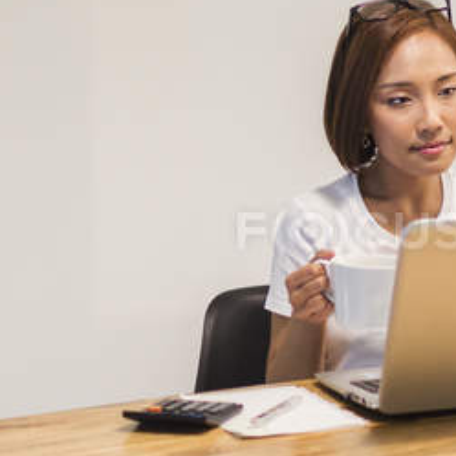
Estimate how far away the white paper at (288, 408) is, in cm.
138.9
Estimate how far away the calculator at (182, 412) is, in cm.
132.6
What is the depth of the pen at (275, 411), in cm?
138.3
